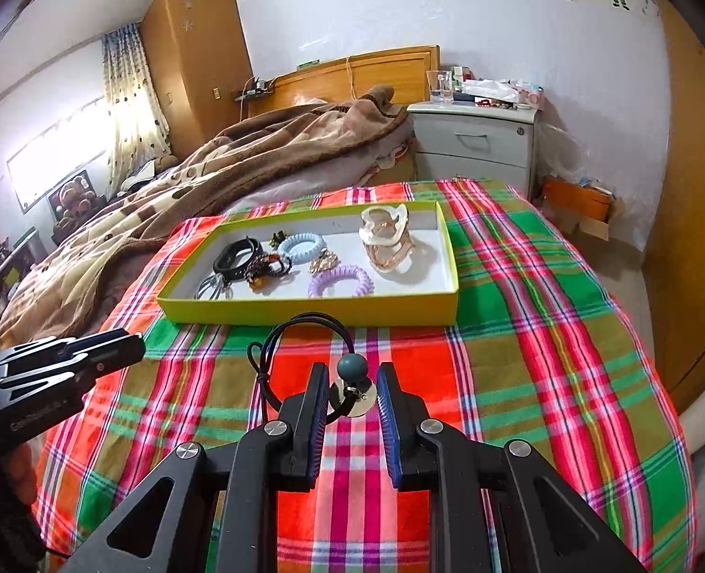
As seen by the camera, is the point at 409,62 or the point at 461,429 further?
the point at 409,62

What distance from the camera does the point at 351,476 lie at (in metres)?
0.135

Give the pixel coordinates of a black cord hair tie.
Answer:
(299, 331)

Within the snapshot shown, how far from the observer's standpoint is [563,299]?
200mm

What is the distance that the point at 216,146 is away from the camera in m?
1.204

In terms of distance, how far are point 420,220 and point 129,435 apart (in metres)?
0.356

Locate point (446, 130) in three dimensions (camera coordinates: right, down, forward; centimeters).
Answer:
(29.0, -48.5, 77.4)

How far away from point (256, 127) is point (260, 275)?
1.353 meters

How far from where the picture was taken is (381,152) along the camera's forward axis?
83.3 centimetres

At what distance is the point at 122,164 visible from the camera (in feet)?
5.574

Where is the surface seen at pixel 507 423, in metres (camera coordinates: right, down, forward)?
(0.093, 0.080, 0.141)

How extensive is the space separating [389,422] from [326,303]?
0.433ft

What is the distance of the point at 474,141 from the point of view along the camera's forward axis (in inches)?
29.22

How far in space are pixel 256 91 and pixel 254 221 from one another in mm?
1798

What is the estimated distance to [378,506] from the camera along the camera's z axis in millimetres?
120

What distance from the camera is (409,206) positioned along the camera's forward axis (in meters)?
0.305

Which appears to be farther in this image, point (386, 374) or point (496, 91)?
point (496, 91)

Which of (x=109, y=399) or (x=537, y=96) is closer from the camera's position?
(x=109, y=399)
